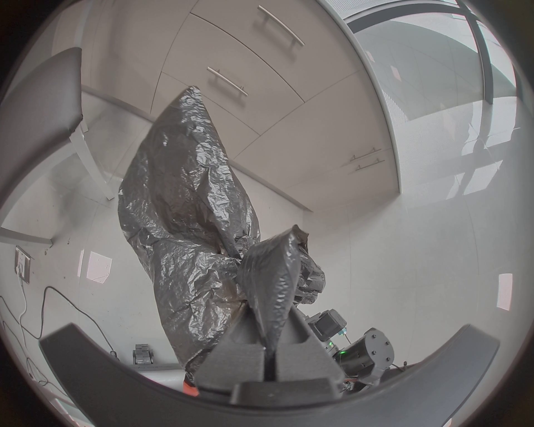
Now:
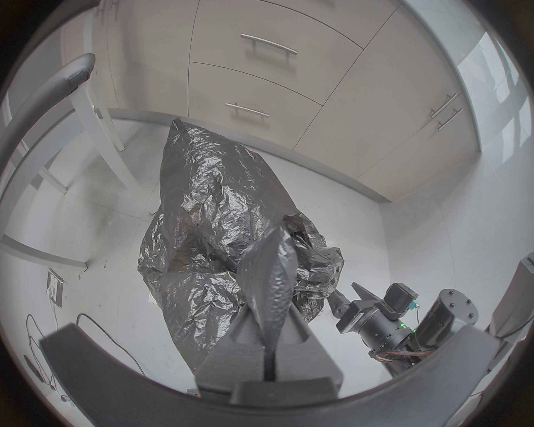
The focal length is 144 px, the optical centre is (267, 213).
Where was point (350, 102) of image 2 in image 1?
[283, 137]
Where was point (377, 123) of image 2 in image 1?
[303, 156]
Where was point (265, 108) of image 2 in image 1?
[215, 125]
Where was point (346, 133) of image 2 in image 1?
[277, 157]
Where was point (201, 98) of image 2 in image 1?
[164, 102]
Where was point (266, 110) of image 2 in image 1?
[215, 126]
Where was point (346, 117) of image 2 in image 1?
[278, 146]
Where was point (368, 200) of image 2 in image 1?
[294, 207]
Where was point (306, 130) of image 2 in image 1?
[245, 148]
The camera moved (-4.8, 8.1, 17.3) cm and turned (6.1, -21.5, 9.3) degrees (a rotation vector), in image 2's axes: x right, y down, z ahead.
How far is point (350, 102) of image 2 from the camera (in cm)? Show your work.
In image 1: (283, 137)
Lens distortion: too large to triangulate
Depth by eye ≈ 35.4 cm
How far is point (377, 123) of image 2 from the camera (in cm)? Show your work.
In image 1: (303, 156)
Lens distortion: too large to triangulate
Depth by eye ≈ 39.0 cm
